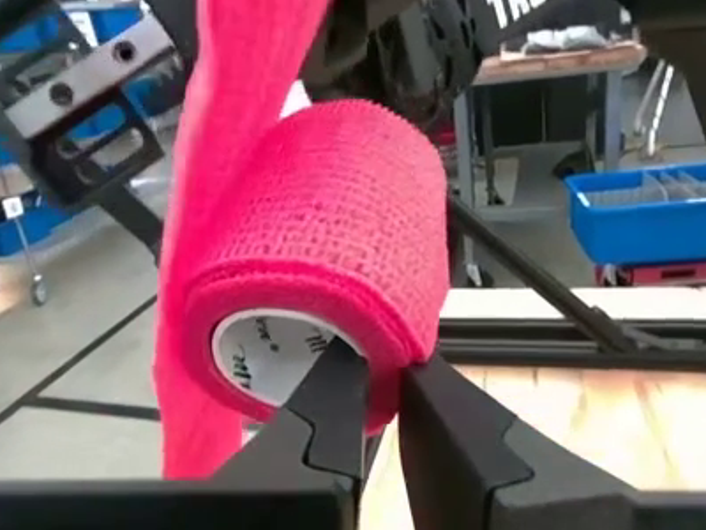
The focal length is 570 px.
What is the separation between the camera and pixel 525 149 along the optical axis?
3.407 meters

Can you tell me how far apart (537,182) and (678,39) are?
2.497 meters

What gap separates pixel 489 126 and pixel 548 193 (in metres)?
0.757

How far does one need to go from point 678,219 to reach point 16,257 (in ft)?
10.978

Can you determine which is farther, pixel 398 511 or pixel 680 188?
pixel 680 188

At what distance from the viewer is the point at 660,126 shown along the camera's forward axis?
4062mm

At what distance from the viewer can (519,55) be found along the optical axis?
2214mm

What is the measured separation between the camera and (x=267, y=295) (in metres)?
0.093

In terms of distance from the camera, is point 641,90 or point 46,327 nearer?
point 46,327

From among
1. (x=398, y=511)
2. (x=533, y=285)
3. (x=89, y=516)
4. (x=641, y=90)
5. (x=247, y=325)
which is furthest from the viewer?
(x=641, y=90)

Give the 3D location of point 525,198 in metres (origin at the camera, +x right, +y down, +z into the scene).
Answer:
(0.781, -0.301, 2.628)

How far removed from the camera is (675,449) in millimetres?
476

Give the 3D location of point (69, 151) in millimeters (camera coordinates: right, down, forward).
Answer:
(-85, -34, 166)

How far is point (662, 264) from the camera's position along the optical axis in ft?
6.205

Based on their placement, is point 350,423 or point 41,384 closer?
point 350,423

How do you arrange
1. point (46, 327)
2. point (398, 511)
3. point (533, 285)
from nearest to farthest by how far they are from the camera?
1. point (398, 511)
2. point (533, 285)
3. point (46, 327)

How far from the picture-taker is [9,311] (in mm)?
3147

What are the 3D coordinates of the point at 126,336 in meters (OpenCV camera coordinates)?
(-1.091, 0.344, 2.684)

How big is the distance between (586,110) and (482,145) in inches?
23.32

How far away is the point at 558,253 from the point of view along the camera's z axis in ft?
8.742

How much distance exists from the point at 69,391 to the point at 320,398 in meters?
2.559

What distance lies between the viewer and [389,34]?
24.8 centimetres

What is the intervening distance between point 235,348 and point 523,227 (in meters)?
3.039
